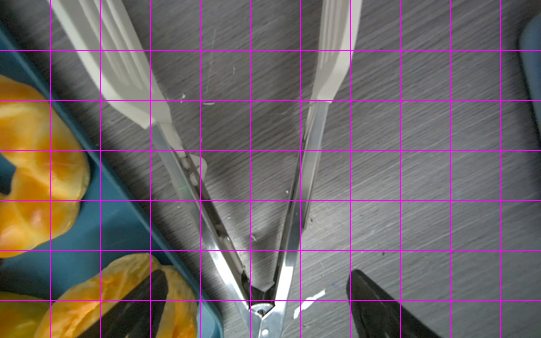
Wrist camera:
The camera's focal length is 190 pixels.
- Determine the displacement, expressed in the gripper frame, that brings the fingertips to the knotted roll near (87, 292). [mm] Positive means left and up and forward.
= +96, -19, +6
